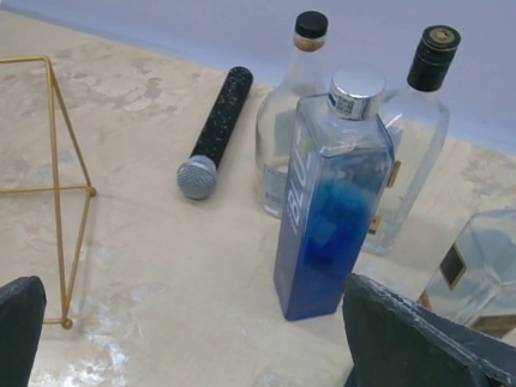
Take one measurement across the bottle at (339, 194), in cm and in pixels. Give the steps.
Real size ~ 7.4 cm
Endpoints: (285, 187), (377, 200)
Apparent size = sqrt((377 - 285)**2 + (200 - 187)**2) = 93 px
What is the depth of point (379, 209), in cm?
54.5
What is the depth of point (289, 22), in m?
0.727
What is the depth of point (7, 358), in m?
0.123
